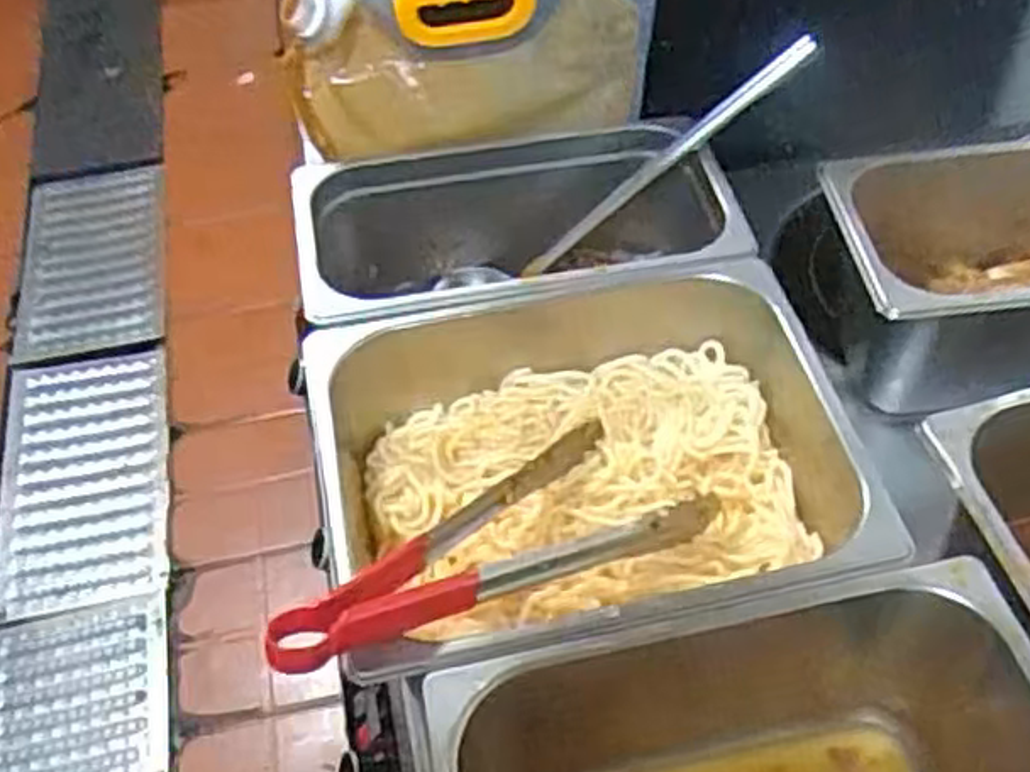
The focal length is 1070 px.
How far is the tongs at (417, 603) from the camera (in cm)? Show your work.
Endpoints: (263, 655), (716, 500)
Actual size ≈ 28.0 cm
Size in pixels = sqrt((716 - 263)^2 + (655 - 500)^2) = 479 px
Distance from the camera = focal length * actual size / size in pixels = 1070 * 28.0 / 479 = 62.5 cm
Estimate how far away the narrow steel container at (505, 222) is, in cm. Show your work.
Endpoints: (295, 249), (736, 196)
Actual size ≈ 34.1 cm
Size in pixels = sqrt((736 - 295)^2 + (249 - 196)^2) = 444 px
Distance from the camera = focal length * actual size / size in pixels = 1070 * 34.1 / 444 = 82.2 cm
